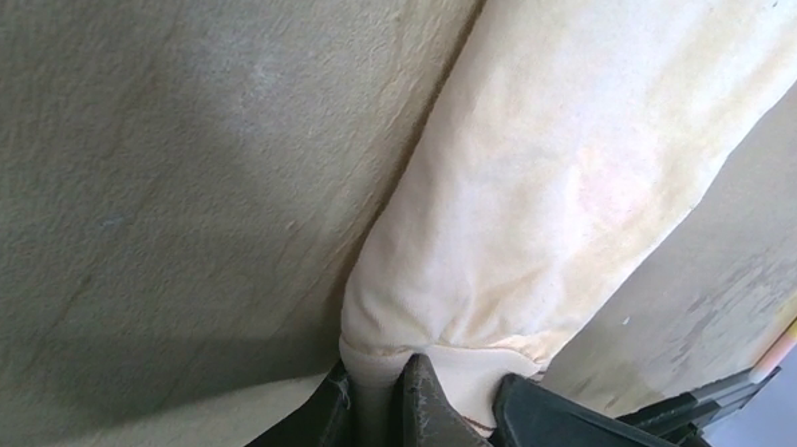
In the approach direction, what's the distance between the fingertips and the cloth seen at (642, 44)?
About 3 cm
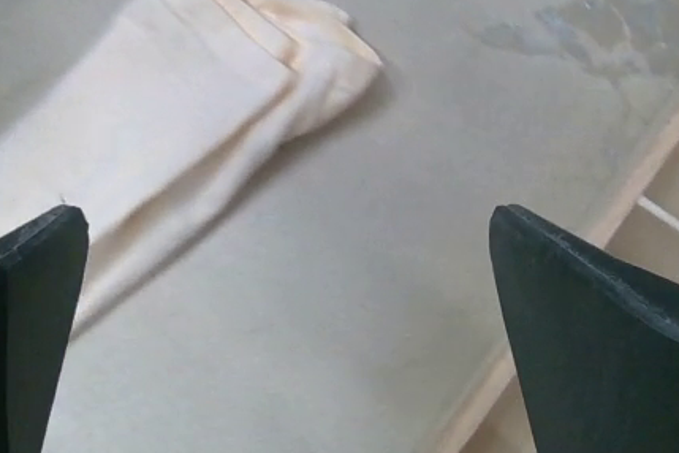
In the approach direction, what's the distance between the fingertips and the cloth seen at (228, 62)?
About 14 cm
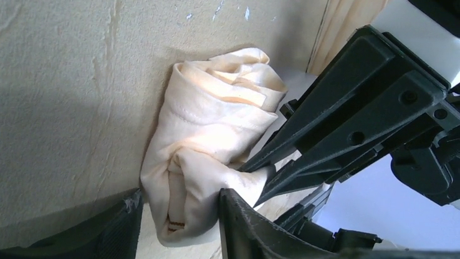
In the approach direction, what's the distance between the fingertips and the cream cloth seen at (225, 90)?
About 4 cm
